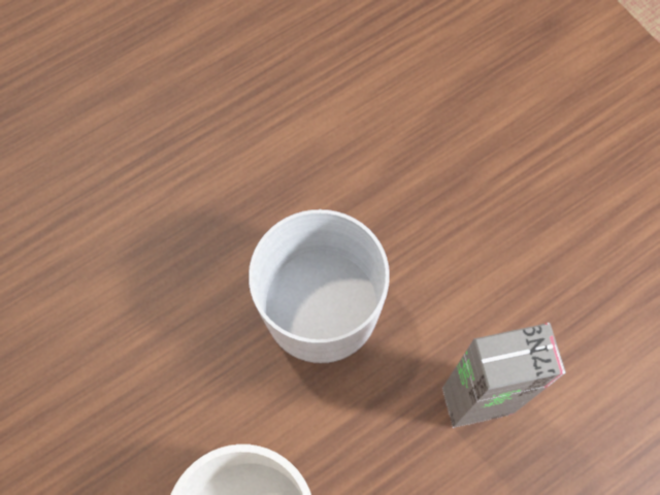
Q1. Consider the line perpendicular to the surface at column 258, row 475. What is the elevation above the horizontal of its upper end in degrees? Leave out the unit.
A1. 90

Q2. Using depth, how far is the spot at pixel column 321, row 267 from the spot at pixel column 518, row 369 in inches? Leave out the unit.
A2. 6

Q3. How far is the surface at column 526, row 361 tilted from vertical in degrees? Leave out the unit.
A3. 90

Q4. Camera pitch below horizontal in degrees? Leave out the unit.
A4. 70

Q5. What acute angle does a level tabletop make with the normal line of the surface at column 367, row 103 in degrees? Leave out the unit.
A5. 90

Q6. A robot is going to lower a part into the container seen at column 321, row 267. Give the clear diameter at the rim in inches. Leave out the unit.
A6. 3

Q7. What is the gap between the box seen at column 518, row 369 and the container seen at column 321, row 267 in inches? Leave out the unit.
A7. 2

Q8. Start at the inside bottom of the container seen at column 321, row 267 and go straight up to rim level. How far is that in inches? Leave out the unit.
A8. 2

